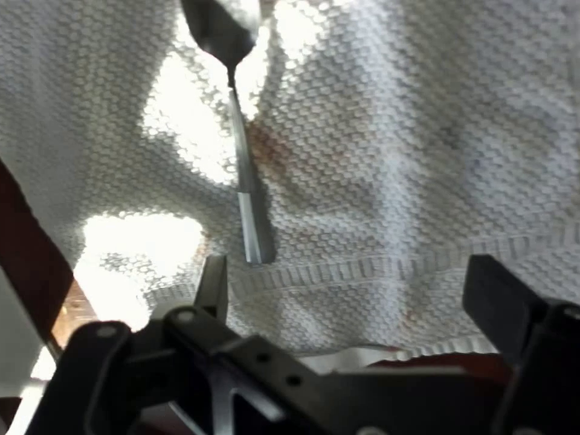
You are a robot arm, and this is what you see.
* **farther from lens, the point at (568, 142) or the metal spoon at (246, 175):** The metal spoon at (246, 175).
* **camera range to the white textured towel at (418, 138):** 20 centimeters.
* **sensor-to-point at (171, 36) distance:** 20 centimeters.
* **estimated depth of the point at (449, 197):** 21 centimeters.
